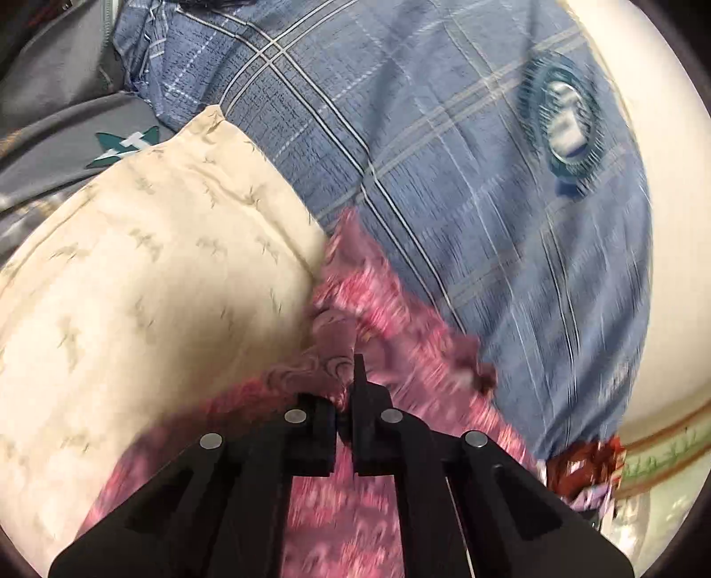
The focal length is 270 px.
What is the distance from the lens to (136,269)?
0.395 ft

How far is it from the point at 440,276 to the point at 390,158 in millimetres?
126

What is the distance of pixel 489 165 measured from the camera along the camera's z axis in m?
0.206

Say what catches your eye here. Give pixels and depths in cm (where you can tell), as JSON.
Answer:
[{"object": "blue plaid bedsheet", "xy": [467, 147], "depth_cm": 20.0}, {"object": "cream pillow", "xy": [147, 267], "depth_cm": 12.6}, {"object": "round blue emblem", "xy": [567, 120]}, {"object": "small pink-and-red patterned garment", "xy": [382, 311]}]

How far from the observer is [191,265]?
0.151 meters

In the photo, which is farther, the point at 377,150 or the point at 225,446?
the point at 377,150

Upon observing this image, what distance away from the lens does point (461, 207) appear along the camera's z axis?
229 mm

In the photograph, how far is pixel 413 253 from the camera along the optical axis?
256mm

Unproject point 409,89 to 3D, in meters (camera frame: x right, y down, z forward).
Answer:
(0.053, -0.171, 0.180)

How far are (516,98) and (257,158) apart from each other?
246mm

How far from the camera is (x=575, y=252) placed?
0.767ft

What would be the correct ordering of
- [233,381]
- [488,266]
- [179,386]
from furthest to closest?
[488,266], [233,381], [179,386]

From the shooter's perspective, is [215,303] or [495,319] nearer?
[215,303]

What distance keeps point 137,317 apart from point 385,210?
0.211m

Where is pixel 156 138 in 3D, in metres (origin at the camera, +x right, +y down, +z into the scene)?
(-0.164, -0.133, 0.164)

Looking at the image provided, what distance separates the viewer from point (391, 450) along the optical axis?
0.069m

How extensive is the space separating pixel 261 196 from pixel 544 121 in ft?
0.916

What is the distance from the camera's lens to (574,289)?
0.255m
